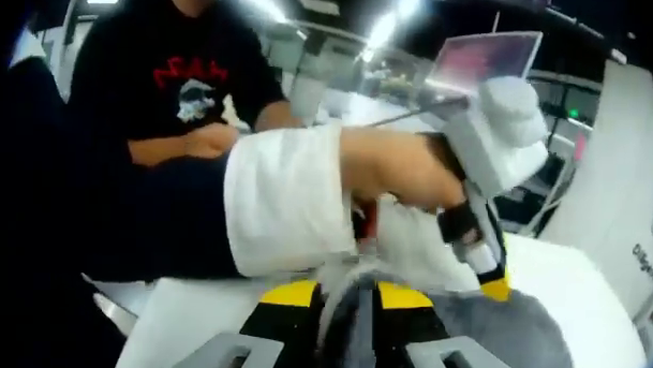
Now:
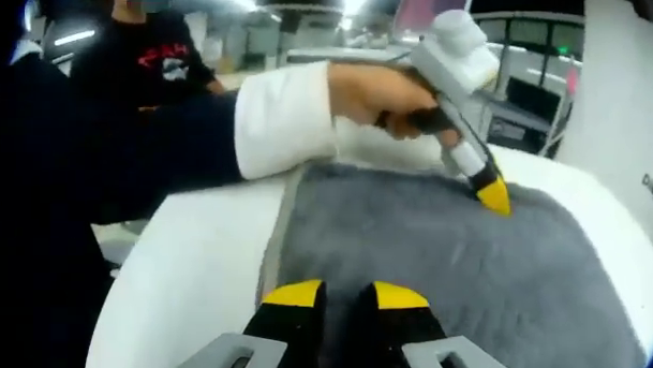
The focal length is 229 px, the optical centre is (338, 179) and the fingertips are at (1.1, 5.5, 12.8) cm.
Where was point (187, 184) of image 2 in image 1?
[182, 268]
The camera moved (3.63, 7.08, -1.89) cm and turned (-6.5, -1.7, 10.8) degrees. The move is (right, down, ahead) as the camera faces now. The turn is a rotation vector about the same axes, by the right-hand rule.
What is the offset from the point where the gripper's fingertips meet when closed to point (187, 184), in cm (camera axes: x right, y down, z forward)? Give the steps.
In image 1: (182, 268)
Lens distortion: too large to triangulate
Estimated depth: about 18.1 cm
Right of the camera: about -14.3 cm
Down from the camera: about 0.4 cm
From the fingertips = (right, down, depth) - fingertips = (-14.3, 0.4, 18.1) - (1.1, 5.5, 12.8) = (-15.4, -5.1, 5.3) cm
Between the fingers? no
